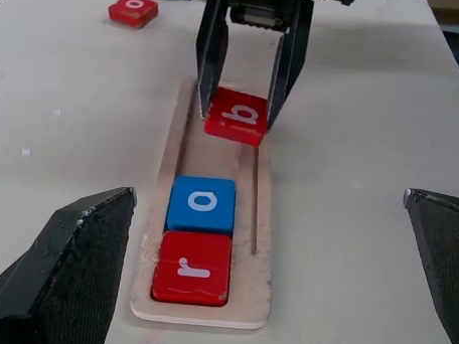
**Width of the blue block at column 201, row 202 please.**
Around 31 millimeters across.

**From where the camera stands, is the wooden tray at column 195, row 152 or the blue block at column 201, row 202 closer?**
It's the blue block.

